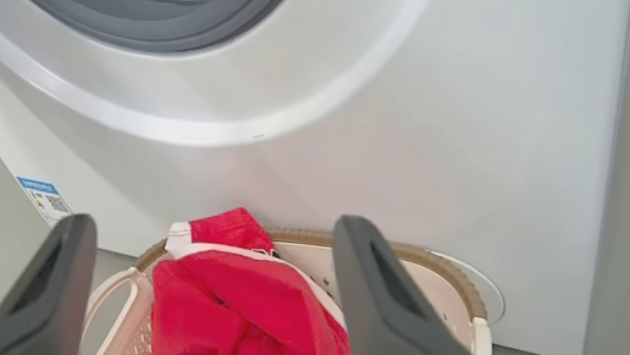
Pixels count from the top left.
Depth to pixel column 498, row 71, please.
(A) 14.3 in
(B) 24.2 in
A

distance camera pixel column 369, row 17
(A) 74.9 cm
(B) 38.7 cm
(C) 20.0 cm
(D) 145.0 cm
B

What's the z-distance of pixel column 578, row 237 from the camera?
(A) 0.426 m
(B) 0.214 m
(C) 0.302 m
A

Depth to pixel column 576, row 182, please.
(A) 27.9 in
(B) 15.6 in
B

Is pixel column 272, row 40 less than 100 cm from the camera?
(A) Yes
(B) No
A

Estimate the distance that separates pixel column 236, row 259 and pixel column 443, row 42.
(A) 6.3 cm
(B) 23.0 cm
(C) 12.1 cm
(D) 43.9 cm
B

